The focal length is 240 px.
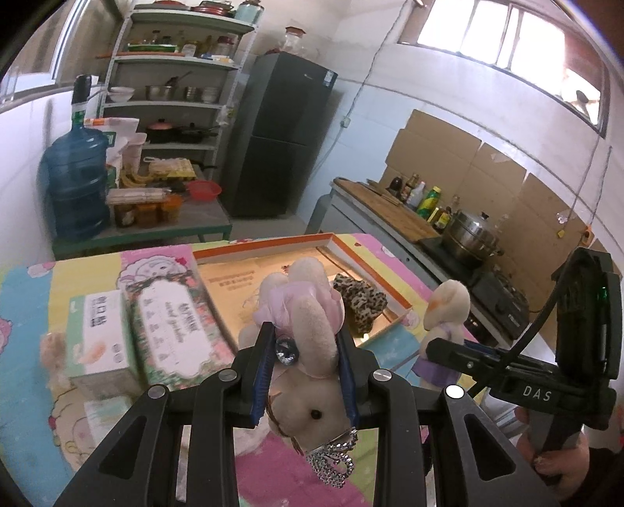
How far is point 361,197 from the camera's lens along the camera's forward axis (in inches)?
45.63

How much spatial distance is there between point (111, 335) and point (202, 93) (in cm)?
210.7

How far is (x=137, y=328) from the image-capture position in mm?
179

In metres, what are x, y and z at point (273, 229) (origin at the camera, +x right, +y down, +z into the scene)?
(-0.309, -0.331, 2.119)

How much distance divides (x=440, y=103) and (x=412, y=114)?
23.1 cm

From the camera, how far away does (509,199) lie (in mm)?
960

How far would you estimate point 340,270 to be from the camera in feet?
1.476

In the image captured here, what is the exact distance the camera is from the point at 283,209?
2.309 m

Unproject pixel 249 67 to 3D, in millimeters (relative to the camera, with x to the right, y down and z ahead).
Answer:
(-507, -1733, 1507)

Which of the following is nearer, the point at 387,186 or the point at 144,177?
the point at 144,177

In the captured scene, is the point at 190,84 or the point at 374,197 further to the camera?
the point at 190,84

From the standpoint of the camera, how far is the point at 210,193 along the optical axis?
1086mm

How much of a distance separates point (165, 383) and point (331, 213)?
129.2 centimetres

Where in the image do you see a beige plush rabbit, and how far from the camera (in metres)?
[308, 343], 0.095 metres

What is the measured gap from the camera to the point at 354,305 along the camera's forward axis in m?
0.346

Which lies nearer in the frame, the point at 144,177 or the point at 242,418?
the point at 242,418

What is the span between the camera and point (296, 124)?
5.669 ft

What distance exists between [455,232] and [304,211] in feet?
5.511
